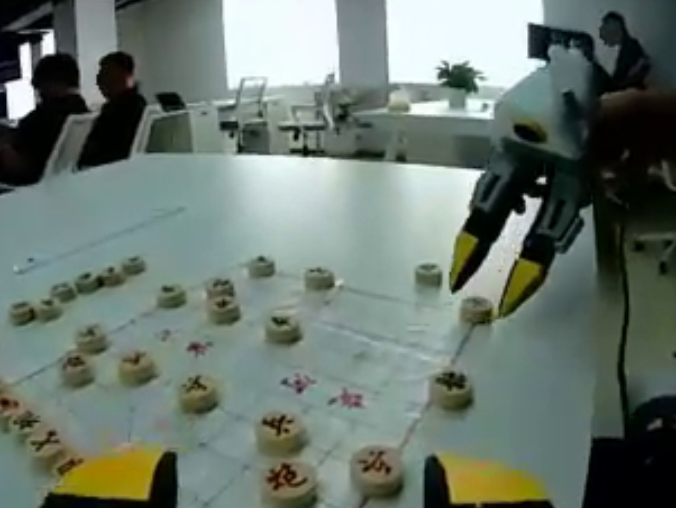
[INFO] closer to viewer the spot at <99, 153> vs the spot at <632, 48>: spot at <99, 153>
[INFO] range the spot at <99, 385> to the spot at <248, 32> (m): 5.59
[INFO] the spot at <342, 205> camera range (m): 0.68
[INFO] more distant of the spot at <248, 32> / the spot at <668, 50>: spot at <248, 32>
